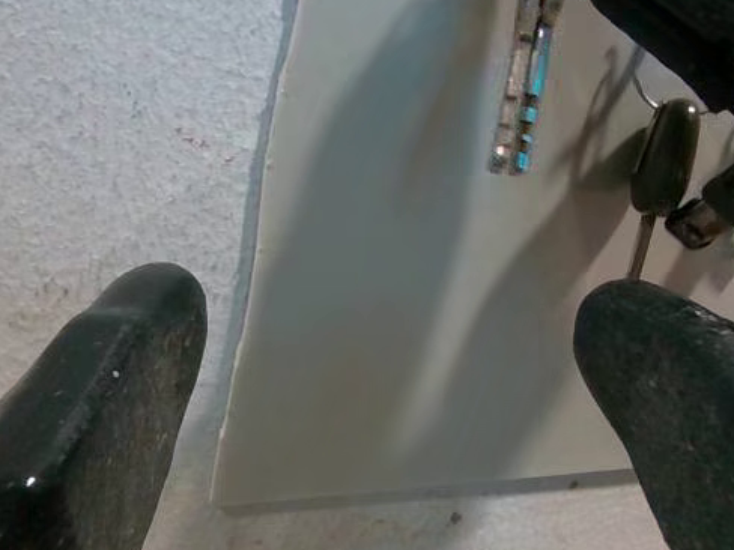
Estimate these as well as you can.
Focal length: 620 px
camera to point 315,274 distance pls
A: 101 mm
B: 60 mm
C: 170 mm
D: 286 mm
C
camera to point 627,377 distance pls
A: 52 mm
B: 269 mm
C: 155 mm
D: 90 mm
D
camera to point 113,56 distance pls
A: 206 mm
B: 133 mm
B
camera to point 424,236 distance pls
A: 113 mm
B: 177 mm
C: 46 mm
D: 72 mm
B
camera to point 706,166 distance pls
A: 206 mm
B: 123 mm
A
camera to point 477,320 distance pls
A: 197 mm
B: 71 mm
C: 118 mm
A
